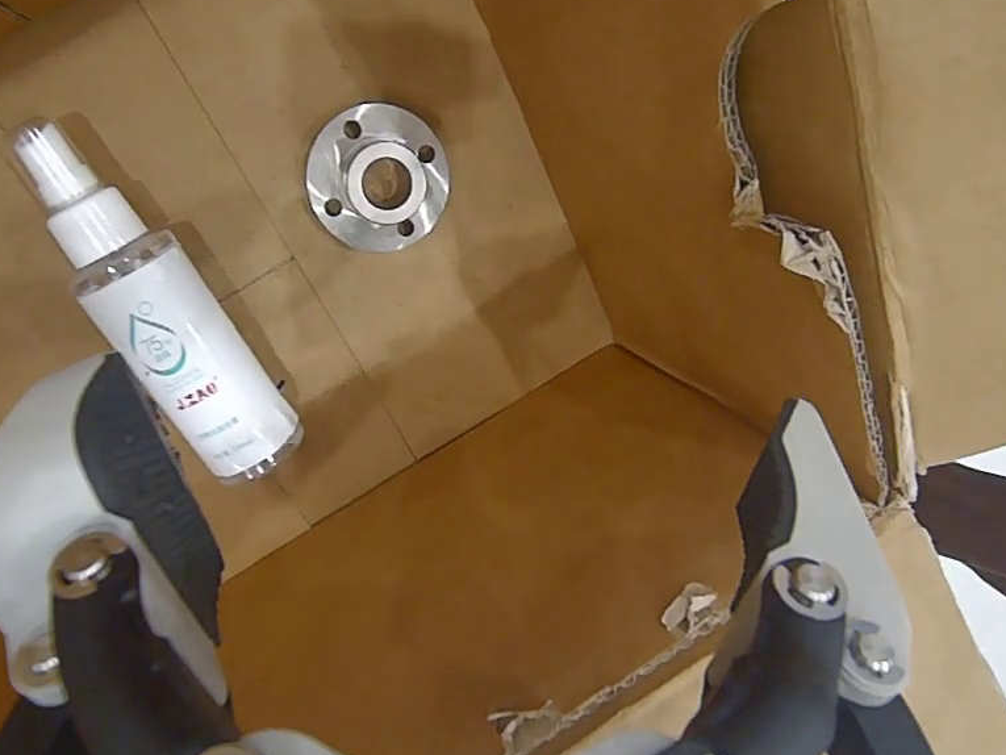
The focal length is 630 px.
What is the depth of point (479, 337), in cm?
30.1
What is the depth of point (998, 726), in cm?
17.5
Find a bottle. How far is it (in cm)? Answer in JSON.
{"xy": [138, 284], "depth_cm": 19.9}
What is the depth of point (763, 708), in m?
0.07
